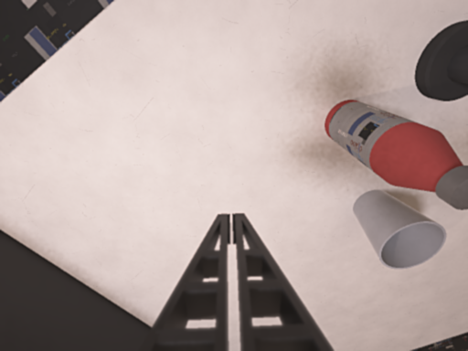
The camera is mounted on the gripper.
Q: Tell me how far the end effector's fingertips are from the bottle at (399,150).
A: That's about 17.1 cm.
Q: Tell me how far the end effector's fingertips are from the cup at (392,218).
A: That's about 29.9 cm.
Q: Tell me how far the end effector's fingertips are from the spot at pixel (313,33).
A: That's about 26.3 cm.
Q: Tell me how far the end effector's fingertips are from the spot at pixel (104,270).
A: That's about 43.8 cm.
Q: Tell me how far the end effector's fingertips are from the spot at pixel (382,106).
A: That's about 31.2 cm.
